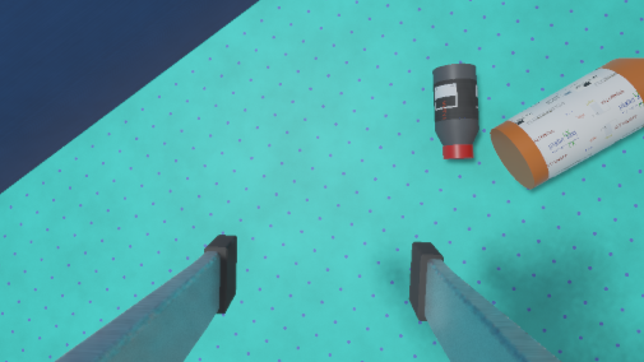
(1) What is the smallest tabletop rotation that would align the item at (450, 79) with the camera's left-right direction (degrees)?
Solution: 89
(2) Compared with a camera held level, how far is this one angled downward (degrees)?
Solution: 82
